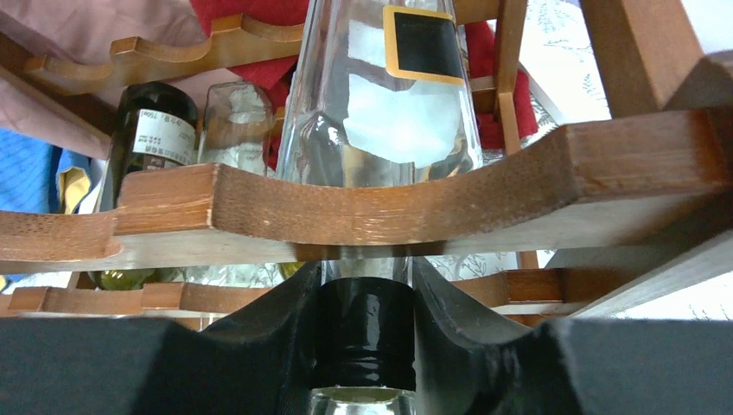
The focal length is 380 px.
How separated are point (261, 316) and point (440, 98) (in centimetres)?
8.9

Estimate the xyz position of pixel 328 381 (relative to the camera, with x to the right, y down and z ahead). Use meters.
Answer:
(-0.011, 0.045, 0.100)

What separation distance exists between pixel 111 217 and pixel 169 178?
44mm

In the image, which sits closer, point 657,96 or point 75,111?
point 657,96

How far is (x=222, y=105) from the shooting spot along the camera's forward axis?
0.380 meters

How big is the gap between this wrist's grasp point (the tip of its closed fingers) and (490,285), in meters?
0.062

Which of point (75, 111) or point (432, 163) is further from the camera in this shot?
point (75, 111)

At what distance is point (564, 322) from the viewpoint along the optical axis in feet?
0.115

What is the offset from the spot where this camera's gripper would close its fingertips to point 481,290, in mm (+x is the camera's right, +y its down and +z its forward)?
(52, 19, 25)

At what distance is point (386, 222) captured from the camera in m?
0.089

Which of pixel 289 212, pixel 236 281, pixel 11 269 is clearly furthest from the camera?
pixel 236 281

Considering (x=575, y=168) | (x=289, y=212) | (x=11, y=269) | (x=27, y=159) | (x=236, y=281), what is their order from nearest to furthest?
(x=575, y=168) → (x=289, y=212) → (x=11, y=269) → (x=236, y=281) → (x=27, y=159)

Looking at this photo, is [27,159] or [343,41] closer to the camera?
[343,41]

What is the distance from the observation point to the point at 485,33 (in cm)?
36.1

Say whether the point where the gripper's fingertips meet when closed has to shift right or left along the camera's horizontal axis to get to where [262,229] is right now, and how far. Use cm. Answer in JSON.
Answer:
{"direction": "left", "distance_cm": 2.4}

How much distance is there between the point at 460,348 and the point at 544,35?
417 millimetres

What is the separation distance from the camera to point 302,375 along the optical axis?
91 mm

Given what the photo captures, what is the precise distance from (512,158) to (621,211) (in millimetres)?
22

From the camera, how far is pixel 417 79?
0.128 meters

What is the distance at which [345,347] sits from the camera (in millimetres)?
101

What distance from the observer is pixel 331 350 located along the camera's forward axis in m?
0.102

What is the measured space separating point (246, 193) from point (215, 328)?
0.096 ft

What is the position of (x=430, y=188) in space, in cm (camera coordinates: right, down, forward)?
(1.4, -0.6, 8.9)

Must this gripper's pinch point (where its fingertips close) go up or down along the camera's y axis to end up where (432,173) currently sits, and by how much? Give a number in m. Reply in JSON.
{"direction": "up", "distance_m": 0.030}

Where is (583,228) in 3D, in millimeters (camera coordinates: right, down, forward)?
(44, 3, 76)

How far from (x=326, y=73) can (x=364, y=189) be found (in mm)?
58

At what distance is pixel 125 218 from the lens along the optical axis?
0.273ft
